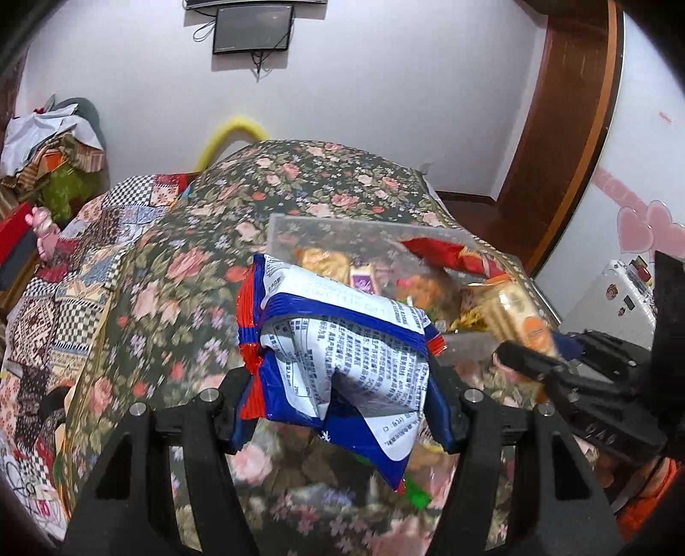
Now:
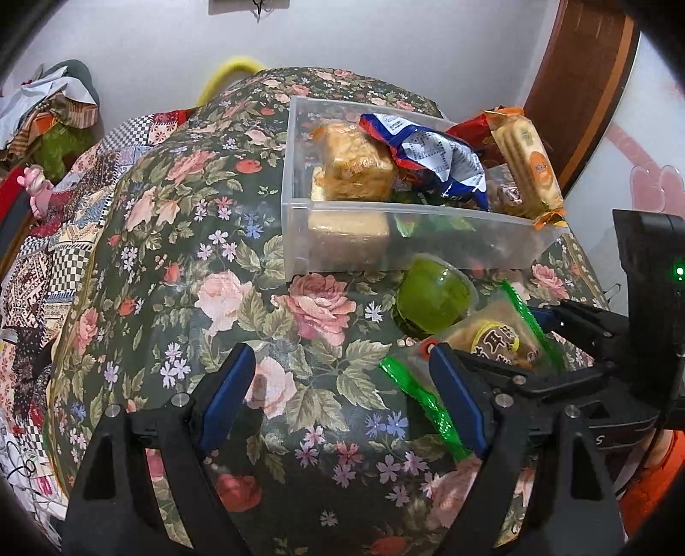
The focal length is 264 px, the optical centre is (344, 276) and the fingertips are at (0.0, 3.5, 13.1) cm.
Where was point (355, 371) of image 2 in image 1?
[316, 457]
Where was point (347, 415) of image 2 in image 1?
[310, 487]
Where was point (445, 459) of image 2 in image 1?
[383, 522]
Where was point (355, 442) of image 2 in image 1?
[314, 505]
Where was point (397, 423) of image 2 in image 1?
[346, 495]
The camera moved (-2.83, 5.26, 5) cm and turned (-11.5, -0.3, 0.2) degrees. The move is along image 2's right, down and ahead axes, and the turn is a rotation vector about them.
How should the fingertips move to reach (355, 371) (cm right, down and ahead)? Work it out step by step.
Match in image 1: (316, 457)
Lens distortion: too large to triangulate
Depth: about 15.7 cm
Right of the camera: about 0.7 cm
Down from the camera: about 5.9 cm
Offset = (right, down, depth) - fingertips = (0.7, 5.9, 15.7) - (0.0, 3.5, 13.1) = (0.7, 2.4, 2.6) cm
Would the fingertips close on that exact spot? no
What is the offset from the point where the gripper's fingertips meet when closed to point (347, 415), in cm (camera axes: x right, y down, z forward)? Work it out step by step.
Match in image 1: (310, 487)
Lens distortion: too large to triangulate
Depth: about 13.9 cm
Right of the camera: about 0.2 cm
Down from the camera: about 8.1 cm
Offset = (right, down, depth) - fingertips = (0.2, 8.1, 13.9) - (0.0, 3.5, 13.1) = (0.2, 4.6, 0.8) cm
Would the fingertips close on that exact spot? no
